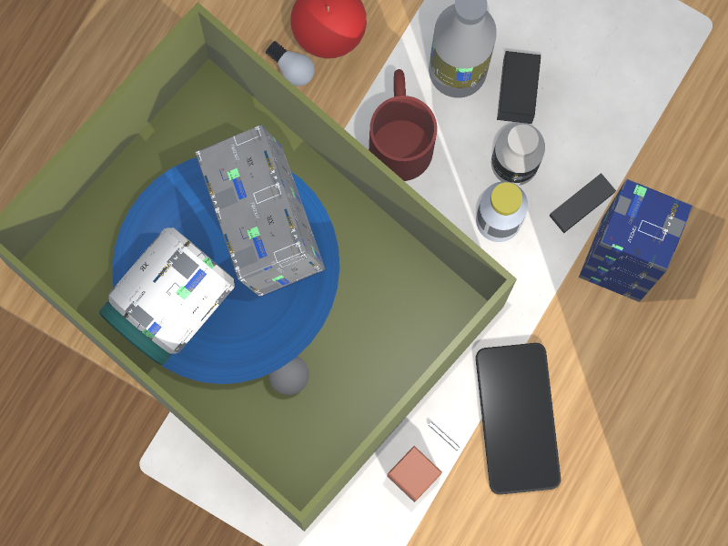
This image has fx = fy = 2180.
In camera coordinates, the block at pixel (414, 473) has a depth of 212 cm.
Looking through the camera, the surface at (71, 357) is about 307 cm away.
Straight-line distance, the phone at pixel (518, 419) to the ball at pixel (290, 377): 23 cm.
